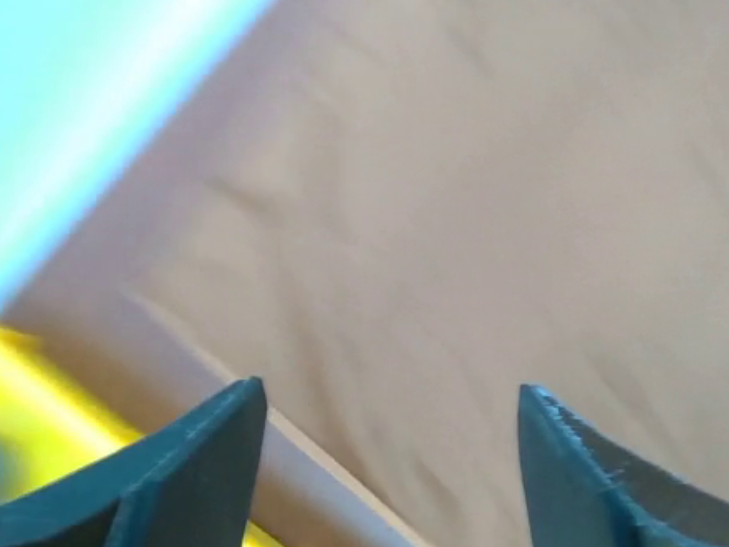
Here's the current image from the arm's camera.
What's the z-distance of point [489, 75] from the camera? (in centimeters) Estimated at 38.9 cm.
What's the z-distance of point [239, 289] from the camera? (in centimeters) Estimated at 40.9 cm.
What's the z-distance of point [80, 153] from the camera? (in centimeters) Estimated at 47.4 cm.
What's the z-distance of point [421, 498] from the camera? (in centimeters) Estimated at 33.8 cm.
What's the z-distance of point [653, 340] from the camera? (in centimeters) Estimated at 31.9 cm.
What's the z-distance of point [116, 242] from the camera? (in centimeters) Estimated at 45.0 cm.
